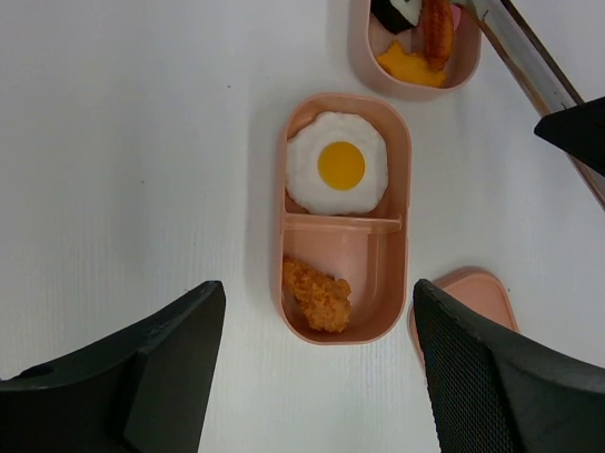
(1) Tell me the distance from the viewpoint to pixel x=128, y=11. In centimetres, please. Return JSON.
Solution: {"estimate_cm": 32.9}
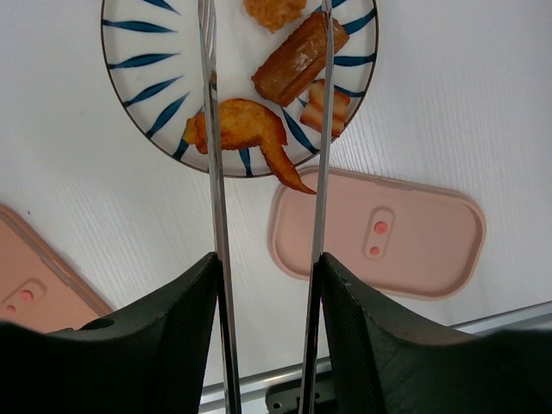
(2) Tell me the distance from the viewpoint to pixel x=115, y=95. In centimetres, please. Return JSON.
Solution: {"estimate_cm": 26.9}
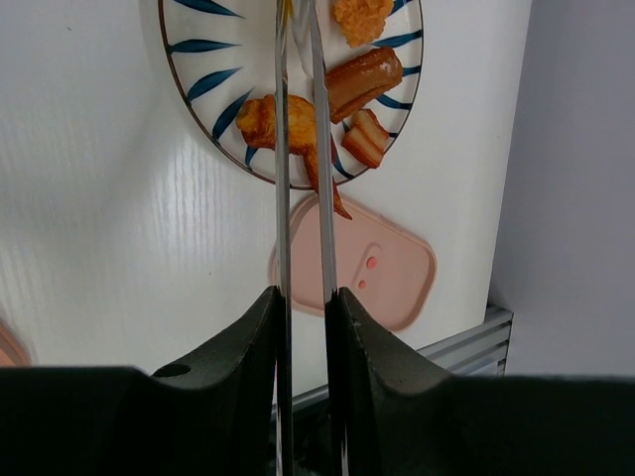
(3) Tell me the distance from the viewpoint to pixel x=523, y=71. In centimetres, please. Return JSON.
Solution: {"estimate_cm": 44.8}
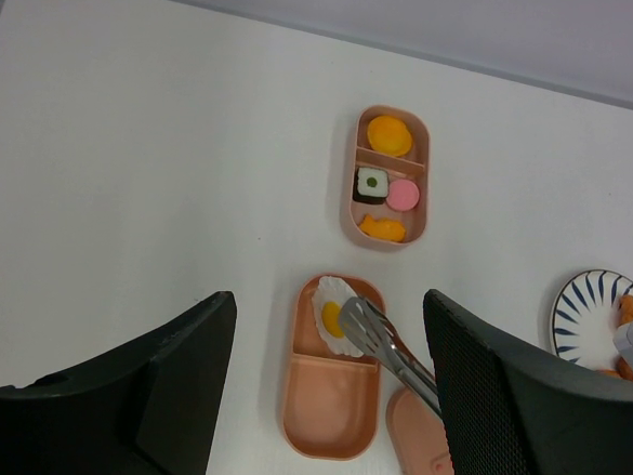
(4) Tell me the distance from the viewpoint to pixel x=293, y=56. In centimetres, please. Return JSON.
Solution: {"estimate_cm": 59.9}
